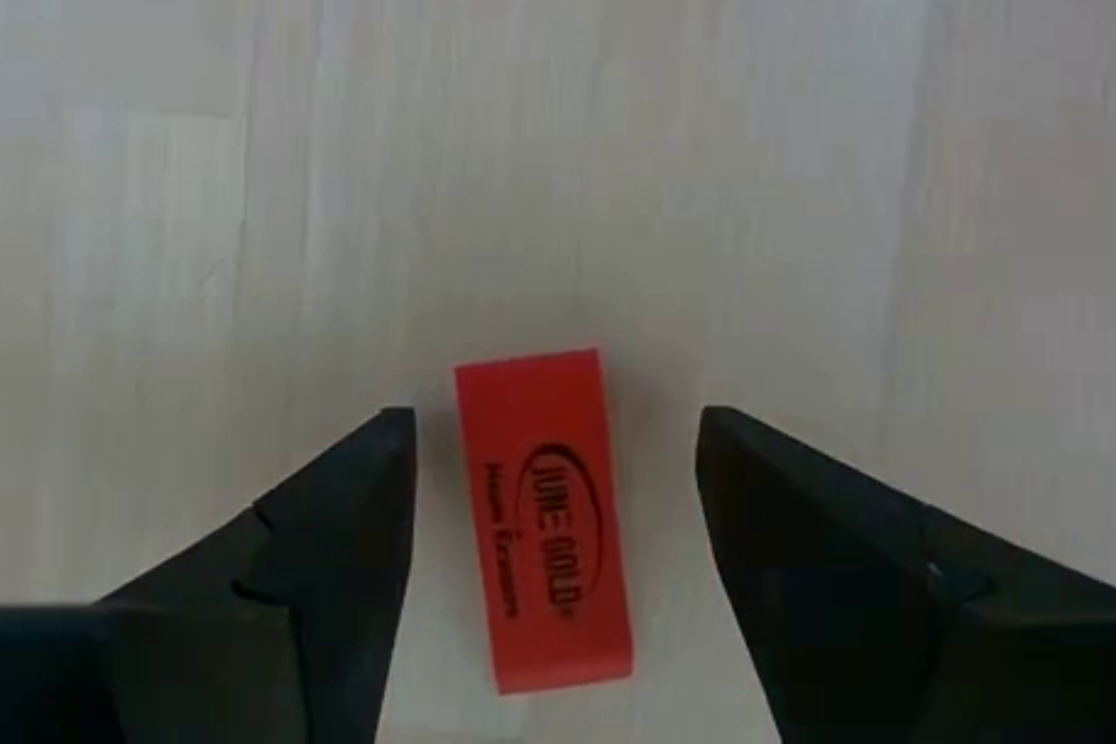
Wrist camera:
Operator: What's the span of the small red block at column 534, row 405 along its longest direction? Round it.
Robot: 5 cm
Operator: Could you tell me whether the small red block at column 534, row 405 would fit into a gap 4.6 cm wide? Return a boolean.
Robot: true
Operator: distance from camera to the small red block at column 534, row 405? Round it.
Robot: 11 cm
